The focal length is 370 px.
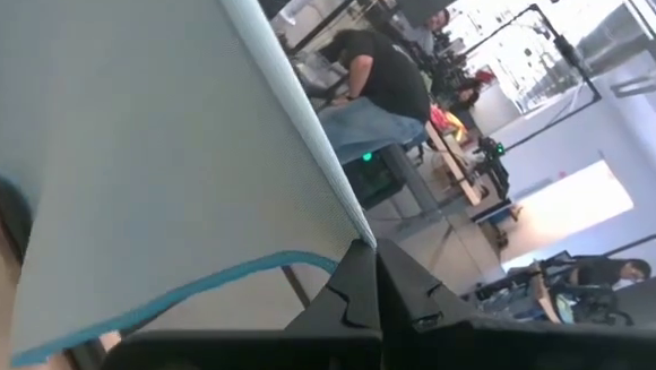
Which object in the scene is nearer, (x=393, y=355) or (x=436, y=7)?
(x=393, y=355)

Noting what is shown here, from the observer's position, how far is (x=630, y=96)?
413.5 cm

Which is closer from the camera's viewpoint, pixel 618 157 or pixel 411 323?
pixel 411 323

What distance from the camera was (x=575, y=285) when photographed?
2.874 m

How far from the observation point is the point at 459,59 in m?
3.225

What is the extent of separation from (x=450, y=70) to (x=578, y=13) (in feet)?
7.355

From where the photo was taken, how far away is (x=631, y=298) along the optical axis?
10.965 ft

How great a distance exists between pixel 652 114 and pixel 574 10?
1.460 meters

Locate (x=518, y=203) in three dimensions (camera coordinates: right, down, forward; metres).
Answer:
(2.463, 0.235, 4.701)

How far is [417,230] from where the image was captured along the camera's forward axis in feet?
9.622

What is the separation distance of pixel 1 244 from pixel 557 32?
3.614 m

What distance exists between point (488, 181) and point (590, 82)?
116.4cm

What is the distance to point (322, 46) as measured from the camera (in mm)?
3398

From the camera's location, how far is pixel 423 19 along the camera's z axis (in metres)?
2.834

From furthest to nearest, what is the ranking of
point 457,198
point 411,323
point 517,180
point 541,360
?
point 517,180 > point 457,198 > point 411,323 > point 541,360

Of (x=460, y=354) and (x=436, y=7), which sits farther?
(x=436, y=7)

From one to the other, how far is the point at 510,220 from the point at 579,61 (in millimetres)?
2347

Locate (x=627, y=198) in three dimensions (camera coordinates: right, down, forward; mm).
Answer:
(3393, 154, 4090)

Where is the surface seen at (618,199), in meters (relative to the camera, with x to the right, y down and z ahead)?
(3.321, 0.168, 4.129)

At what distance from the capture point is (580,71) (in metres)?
2.881

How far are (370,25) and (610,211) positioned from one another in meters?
3.543

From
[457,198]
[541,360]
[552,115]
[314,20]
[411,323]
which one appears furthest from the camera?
[314,20]

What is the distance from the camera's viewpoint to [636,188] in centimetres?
405.1
